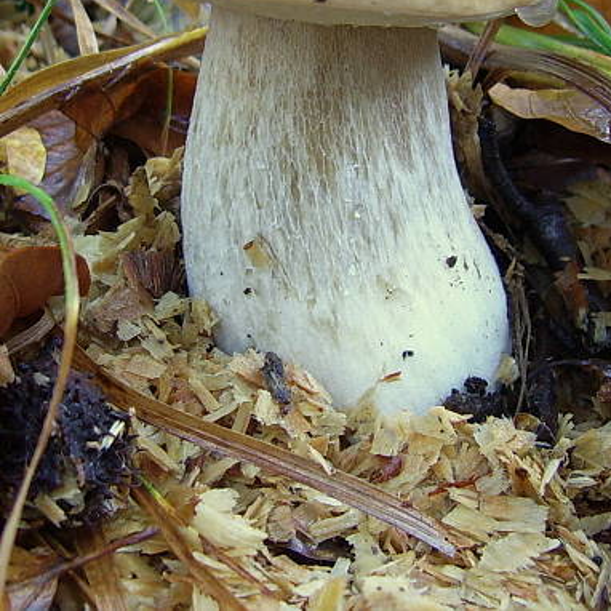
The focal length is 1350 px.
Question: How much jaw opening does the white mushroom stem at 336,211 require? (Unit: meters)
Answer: Approximately 0.056 meters.

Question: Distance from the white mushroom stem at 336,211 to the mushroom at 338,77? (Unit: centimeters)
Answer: Approximately 2.6 centimeters.

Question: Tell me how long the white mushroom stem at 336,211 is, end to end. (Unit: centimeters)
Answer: Approximately 8.2 centimeters.

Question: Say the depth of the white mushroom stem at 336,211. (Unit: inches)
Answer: Approximately 10.2 inches.

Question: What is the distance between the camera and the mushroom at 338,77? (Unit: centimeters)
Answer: Approximately 25.6 centimeters.

